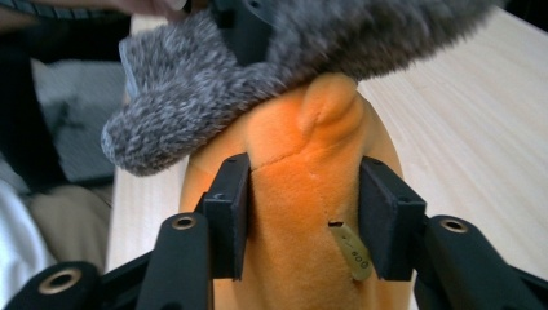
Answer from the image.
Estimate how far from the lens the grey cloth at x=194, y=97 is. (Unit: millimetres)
101mm
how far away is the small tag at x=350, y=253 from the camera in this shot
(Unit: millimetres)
83mm
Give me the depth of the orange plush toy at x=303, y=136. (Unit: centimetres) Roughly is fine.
9cm
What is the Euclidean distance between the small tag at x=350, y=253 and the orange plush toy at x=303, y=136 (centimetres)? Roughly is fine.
4cm
